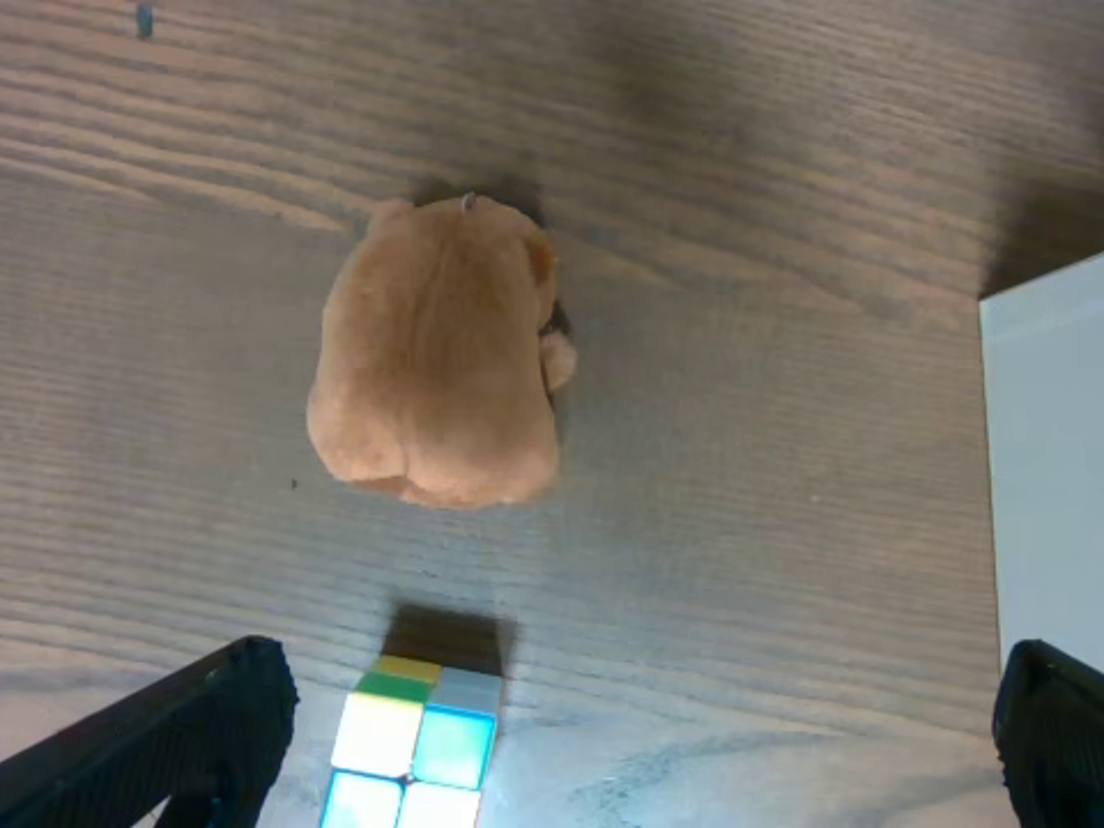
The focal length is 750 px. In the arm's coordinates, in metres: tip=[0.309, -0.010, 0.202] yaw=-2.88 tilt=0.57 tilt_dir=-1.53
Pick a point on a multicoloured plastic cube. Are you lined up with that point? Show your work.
Multicoloured plastic cube: at (415, 734)
Where the gripper would land: (555, 548)
Gap right in the image ≈ -0.048 m
Gap up in the image ≈ -0.060 m
Image right, in the arm's axes = (cos(yaw), sin(yaw)) = (cos(-2.88), sin(-2.88)) = (-0.966, -0.259)
Image up, in the arm's axes = (-sin(yaw), cos(yaw)) = (0.259, -0.966)
Move = gap right × image right + gap up × image up = -0.048 × (-0.966, -0.259) + (-0.060) × (0.259, -0.966) = (0.031, 0.070) m
Goal = tip + move = (0.309, -0.010) + (0.031, 0.070) = (0.340, 0.060) m
Distance to move = √(0.031² + 0.070²) = 0.077 m
Lined up (within 0.02 m)? 0.077 ≥ 0.02, so no
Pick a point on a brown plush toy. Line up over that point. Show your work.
Brown plush toy: at (431, 424)
Where the gripper would land: (555, 548)
Gap right in the image ≈ -0.042 m
Gap up in the image ≈ 0.043 m
Image right, in the arm's axes = (cos(yaw), sin(yaw)) = (cos(-2.88), sin(-2.88)) = (-0.966, -0.259)
Image up, in the arm's axes = (-sin(yaw), cos(yaw)) = (0.259, -0.966)
Move = gap right × image right + gap up × image up = -0.042 × (-0.966, -0.259) + 0.043 × (0.259, -0.966) = (0.052, -0.031) m
Goal = tip + move = (0.309, -0.010) + (0.052, -0.031) = (0.361, -0.041) m
Distance to move = √(0.052² + (-0.031)²) = 0.061 m
Lined up to begin with (within 0.02 m)? 0.061 ≥ 0.02, so no
